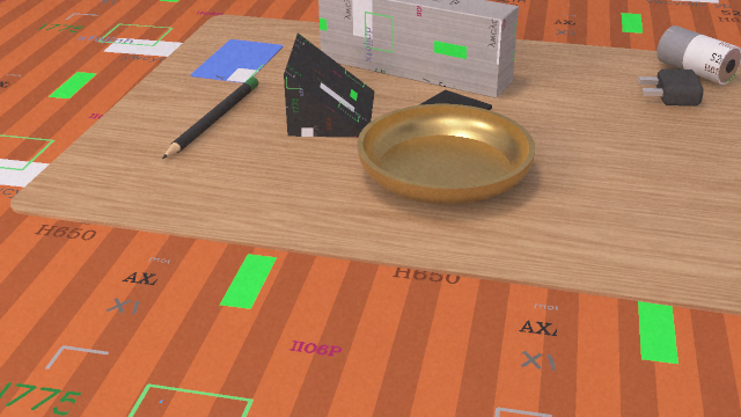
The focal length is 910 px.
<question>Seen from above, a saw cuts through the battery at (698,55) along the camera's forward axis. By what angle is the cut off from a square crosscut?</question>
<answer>52°</answer>
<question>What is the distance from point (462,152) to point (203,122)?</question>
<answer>8 inches</answer>
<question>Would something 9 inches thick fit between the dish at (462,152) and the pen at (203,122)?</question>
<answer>no</answer>
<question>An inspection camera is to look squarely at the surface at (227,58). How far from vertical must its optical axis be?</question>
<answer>0°</answer>
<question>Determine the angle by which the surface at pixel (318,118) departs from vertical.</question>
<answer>0°</answer>
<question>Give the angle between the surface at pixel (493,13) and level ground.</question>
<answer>2°</answer>
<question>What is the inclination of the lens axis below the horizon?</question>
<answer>33°</answer>
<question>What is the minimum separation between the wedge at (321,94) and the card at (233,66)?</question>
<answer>2 inches</answer>
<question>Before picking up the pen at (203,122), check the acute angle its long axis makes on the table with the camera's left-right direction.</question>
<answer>68°</answer>
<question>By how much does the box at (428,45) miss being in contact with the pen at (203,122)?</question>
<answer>3 inches</answer>
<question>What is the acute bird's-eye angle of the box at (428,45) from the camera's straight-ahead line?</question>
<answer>61°</answer>
